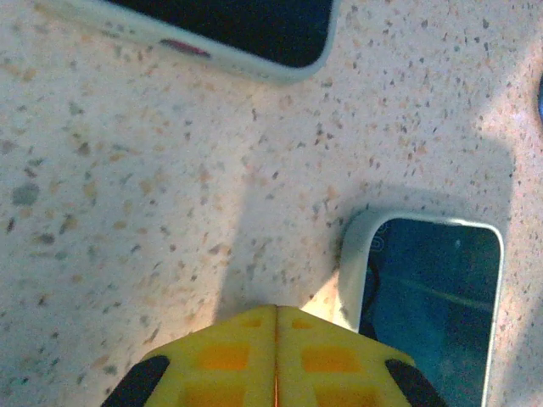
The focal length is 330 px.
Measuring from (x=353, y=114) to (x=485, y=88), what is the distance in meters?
0.075

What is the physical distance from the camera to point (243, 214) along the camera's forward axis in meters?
0.089

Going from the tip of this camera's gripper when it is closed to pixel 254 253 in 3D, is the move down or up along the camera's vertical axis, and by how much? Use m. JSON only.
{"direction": "up", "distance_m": 0.020}

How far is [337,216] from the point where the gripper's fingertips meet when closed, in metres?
0.037

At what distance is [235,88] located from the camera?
87mm

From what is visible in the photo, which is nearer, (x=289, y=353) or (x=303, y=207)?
(x=289, y=353)

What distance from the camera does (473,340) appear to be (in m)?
0.126

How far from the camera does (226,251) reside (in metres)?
0.088

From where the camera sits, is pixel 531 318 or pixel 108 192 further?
pixel 531 318

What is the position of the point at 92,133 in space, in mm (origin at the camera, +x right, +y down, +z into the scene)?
(-39, -15, 72)

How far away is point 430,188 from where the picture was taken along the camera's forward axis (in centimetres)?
12.5

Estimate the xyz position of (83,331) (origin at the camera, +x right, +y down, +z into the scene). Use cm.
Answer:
(-4.2, 2.9, 7.3)

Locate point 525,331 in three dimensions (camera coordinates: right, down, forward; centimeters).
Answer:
(12.7, 6.4, 16.3)

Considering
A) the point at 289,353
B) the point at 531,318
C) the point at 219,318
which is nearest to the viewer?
the point at 289,353

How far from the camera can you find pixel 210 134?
0.276 ft

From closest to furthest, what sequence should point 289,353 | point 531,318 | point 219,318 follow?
point 289,353
point 219,318
point 531,318

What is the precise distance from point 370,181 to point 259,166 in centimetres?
4.1

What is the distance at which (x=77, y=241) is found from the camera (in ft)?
0.234

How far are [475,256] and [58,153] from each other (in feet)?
0.450

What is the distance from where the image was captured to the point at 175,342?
68mm

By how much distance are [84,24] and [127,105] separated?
0.060 feet

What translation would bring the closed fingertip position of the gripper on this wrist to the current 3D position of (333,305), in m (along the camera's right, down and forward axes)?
(0.018, -0.002, 0.012)

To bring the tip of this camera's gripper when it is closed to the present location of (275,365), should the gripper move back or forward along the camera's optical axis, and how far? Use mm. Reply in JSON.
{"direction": "back", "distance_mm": 32}

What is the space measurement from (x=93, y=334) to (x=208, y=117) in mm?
58

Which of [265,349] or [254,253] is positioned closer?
[265,349]

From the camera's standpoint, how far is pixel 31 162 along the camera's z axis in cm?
6.7
